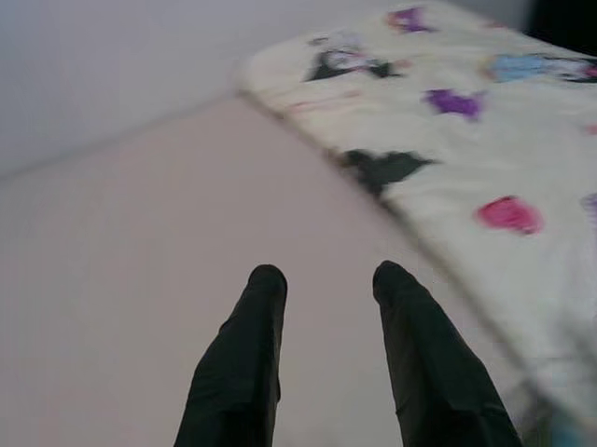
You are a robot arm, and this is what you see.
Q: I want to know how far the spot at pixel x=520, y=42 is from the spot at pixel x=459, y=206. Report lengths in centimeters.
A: Straight line: 60.8 cm.
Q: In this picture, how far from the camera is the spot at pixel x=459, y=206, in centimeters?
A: 49.7 cm.
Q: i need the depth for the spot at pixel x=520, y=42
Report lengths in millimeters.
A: About 861 mm.
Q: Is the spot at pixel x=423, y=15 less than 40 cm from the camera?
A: nope
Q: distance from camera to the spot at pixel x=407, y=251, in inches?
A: 20.2 in, roughly.
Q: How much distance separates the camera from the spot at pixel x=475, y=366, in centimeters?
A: Roughly 7.0 cm.
